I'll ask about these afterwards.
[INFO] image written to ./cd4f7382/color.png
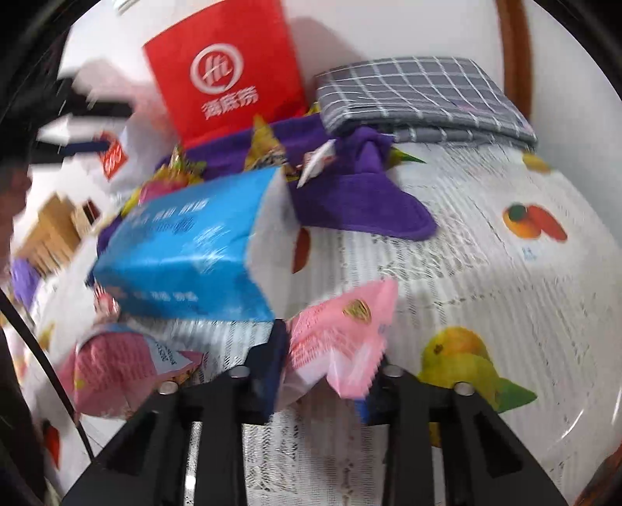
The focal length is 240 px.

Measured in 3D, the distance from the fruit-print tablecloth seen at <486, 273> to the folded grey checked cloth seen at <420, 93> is 296 mm.
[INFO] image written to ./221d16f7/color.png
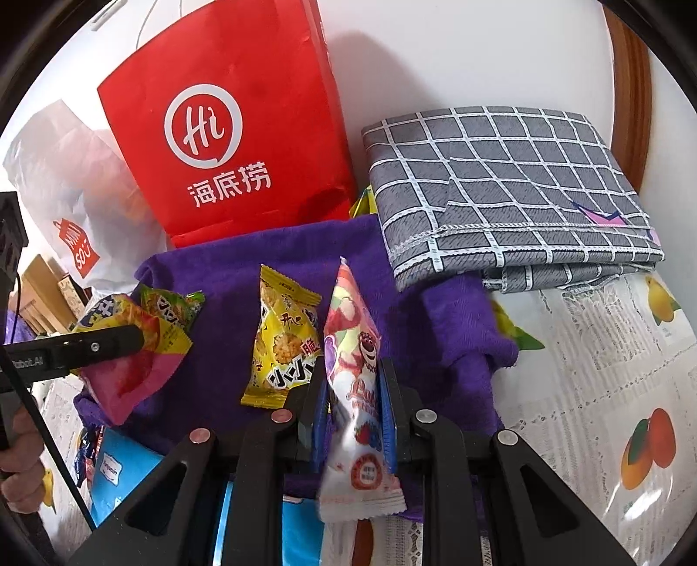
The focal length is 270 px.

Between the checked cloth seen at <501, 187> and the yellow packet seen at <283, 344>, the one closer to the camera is the yellow packet.
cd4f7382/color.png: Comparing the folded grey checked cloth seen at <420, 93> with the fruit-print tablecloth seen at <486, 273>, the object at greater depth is the folded grey checked cloth.
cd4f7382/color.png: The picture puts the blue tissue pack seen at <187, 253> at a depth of 108 mm.
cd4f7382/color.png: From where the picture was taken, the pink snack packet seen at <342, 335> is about 84 mm away.
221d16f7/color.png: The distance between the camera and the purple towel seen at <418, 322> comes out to 178 mm.
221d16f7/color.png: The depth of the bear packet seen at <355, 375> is 97 mm.
